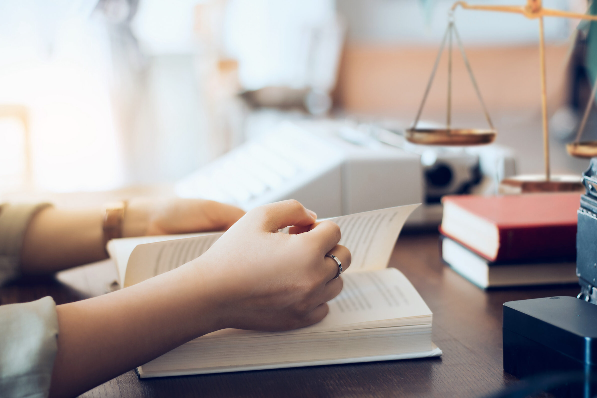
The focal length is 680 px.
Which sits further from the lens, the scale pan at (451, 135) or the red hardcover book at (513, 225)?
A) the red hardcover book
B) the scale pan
B
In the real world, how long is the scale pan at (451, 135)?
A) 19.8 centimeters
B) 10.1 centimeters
B
